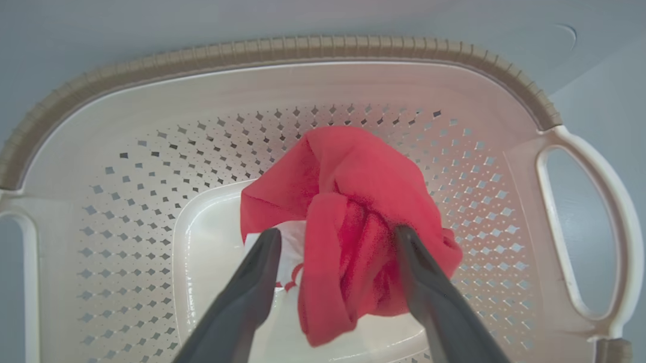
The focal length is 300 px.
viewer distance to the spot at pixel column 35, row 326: 135 mm
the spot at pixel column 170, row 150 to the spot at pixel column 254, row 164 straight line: 58 mm
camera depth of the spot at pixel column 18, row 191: 131 mm
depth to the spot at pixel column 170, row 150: 184 mm
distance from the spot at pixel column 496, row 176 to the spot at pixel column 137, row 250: 239 mm
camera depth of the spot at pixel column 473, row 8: 142 mm
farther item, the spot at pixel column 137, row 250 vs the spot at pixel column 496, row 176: the spot at pixel column 137, row 250
